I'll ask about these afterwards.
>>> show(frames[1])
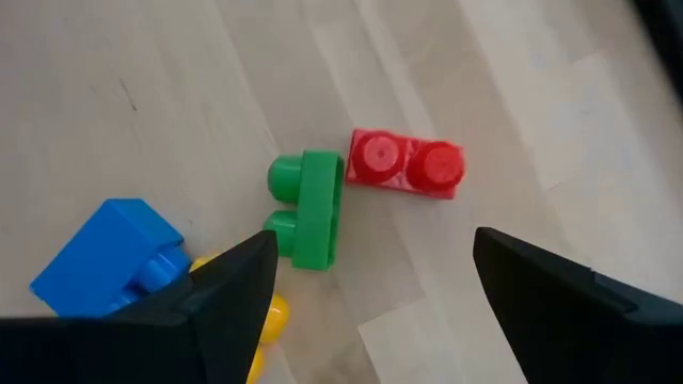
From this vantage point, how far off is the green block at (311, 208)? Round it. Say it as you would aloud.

Nineteen centimetres.

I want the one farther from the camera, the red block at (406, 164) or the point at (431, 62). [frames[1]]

The point at (431, 62).

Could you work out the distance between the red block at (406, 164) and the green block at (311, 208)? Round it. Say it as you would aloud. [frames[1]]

Six centimetres.

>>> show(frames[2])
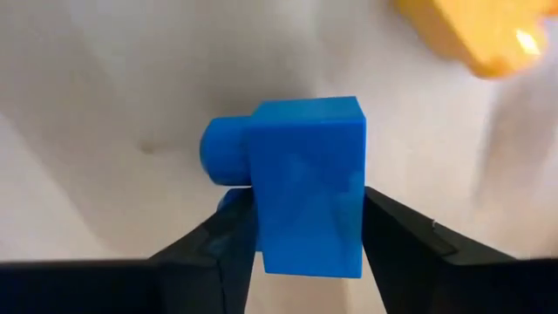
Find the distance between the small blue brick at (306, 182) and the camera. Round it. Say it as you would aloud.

Nine centimetres.

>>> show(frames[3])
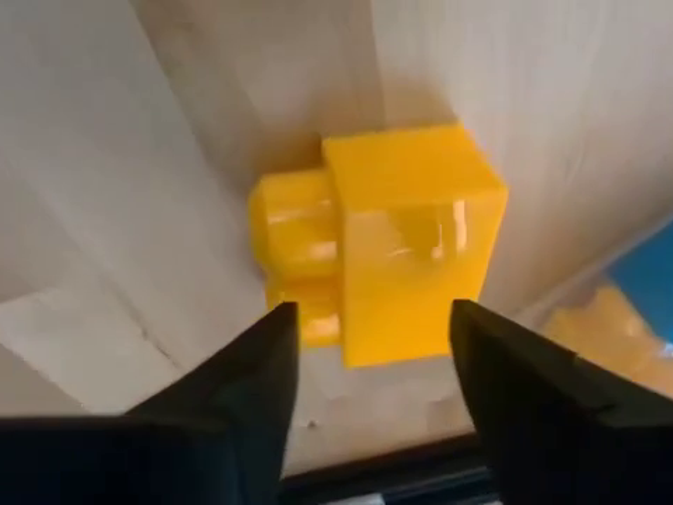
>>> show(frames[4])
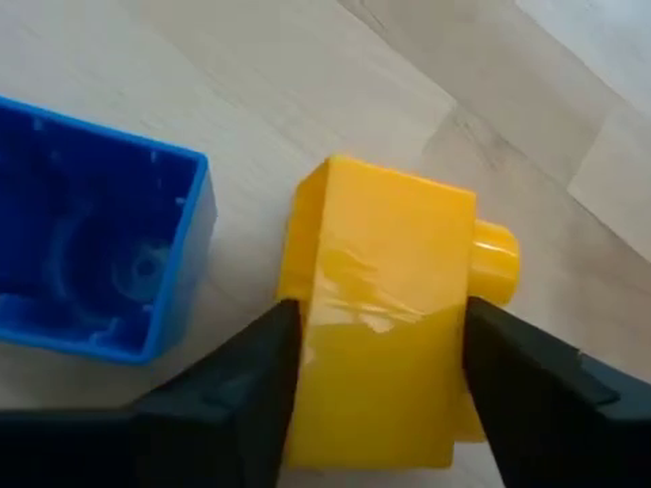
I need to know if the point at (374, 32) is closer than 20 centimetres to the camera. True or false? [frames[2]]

True.

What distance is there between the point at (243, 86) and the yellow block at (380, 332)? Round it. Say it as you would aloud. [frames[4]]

Eight centimetres.

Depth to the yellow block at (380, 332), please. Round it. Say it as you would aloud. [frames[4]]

Nine centimetres.

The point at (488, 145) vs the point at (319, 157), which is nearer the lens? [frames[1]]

The point at (319, 157).

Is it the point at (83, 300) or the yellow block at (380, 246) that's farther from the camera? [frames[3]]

The point at (83, 300).

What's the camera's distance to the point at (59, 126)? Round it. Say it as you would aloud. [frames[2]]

Thirteen centimetres.

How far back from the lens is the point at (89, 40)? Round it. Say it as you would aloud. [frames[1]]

Twenty-two centimetres.

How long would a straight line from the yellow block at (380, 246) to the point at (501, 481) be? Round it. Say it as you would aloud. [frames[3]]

Five centimetres.

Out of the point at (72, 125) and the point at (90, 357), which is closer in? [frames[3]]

The point at (72, 125).

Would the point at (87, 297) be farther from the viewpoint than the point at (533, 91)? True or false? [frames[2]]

False.

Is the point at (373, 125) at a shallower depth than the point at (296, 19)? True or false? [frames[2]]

False.

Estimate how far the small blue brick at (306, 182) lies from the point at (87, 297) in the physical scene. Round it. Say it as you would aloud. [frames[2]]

Six centimetres.

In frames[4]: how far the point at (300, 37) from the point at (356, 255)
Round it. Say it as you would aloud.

Eight centimetres.

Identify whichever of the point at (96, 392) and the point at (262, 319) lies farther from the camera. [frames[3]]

The point at (96, 392).

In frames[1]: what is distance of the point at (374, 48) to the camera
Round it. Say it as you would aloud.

Twenty-two centimetres.

